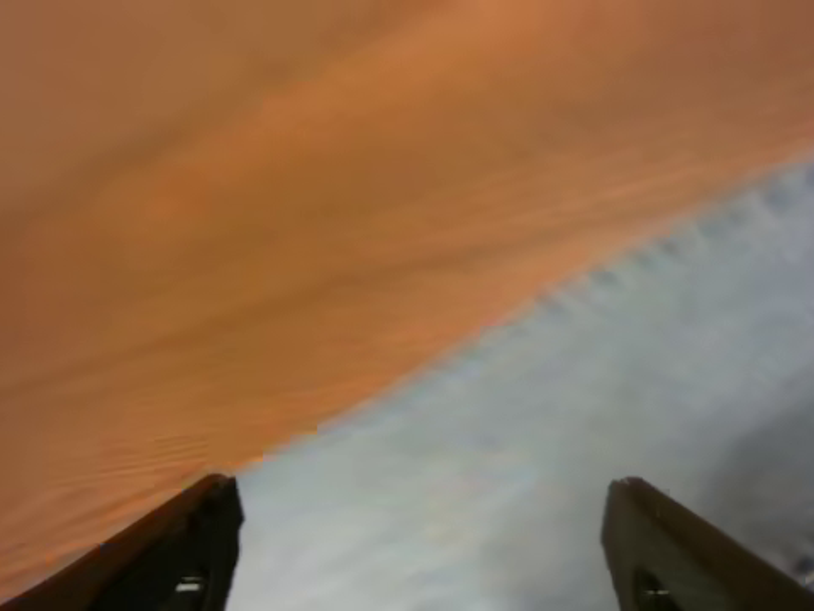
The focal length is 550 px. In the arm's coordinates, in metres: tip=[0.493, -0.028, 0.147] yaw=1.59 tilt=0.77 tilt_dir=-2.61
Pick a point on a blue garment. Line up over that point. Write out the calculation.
Blue garment: pixel (736, 370)
Spot straight below the gripper: (583, 460)
Error right in the image ~ 0.062 m
Error up in the image ~ 0.036 m
Image right, in the arm's axes = (cos(yaw), sin(yaw)) = (cos(1.59), sin(1.59)) = (-0.019, 1.000)
Image up, in the arm's axes = (-sin(yaw), cos(yaw)) = (-1.000, -0.019)
Move = error right * image right + error up * image up = 0.062 * (-0.019, 1.000) + 0.036 * (-1.000, -0.019) = (-0.037, 0.061) m
Goal = tip + move = (0.493, -0.028) + (-0.037, 0.061) = (0.456, 0.033) m
Length of the move = sqrt((-0.037)**2 + 0.061**2) = 0.071 m
Lined up before the move (within 0.02 m)? 0.071 >= 0.02, so no
